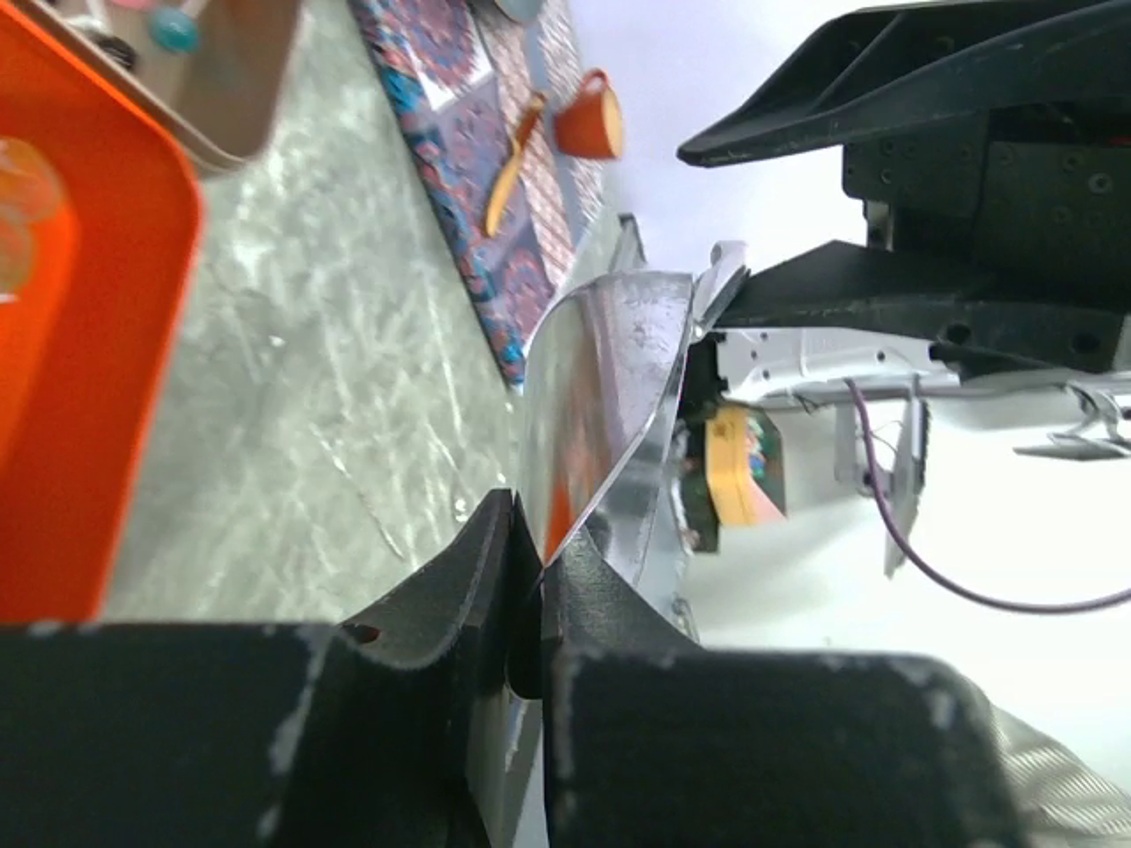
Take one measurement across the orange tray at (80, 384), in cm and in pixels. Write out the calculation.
Physical span: about 13.3 cm
Edges: (100, 82), (100, 599)
Apparent span = 599 - 82 = 517 px
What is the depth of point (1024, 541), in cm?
119.6
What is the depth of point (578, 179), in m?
0.72
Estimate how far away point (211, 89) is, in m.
0.25
